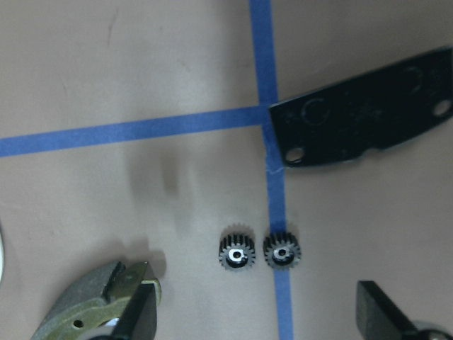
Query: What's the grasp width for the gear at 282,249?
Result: 0.021 metres
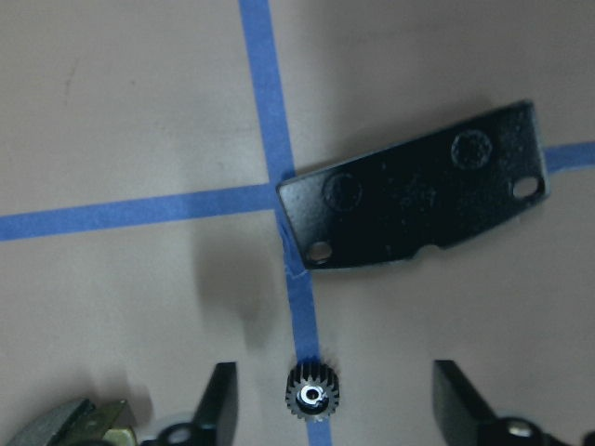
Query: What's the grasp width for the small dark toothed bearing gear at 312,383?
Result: 0.021 metres
